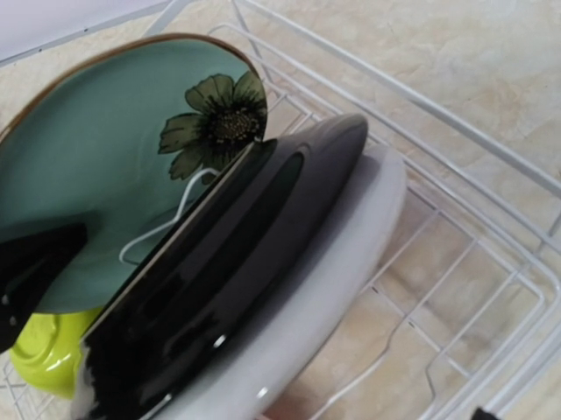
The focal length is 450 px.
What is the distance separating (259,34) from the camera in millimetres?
413

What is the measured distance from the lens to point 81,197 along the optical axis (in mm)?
226

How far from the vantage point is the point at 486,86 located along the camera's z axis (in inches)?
11.91

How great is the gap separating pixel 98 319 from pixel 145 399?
50 millimetres

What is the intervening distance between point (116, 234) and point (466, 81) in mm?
267

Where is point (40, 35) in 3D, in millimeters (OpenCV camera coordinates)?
(-361, -269, 613)

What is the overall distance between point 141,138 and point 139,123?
0.034 feet

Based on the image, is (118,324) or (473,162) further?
(473,162)

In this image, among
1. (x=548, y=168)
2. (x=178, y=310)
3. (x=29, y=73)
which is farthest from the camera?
(x=29, y=73)

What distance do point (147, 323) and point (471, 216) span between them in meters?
0.221

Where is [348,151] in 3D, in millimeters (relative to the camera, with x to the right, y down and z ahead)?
(27, -22, 164)

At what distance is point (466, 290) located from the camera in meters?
0.265

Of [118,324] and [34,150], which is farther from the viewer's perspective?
[34,150]

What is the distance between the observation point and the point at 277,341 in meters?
0.122

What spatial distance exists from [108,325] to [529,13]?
1.180 ft

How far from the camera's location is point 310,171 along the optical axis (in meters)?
0.158

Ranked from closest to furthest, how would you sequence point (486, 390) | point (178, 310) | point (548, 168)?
point (178, 310) → point (486, 390) → point (548, 168)

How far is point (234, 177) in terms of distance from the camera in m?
0.175

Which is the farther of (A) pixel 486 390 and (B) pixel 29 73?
(B) pixel 29 73

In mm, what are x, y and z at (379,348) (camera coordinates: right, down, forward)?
(66, 88, 275)

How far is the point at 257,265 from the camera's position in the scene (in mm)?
133

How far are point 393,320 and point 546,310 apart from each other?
96mm

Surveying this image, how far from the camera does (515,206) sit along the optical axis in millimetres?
269
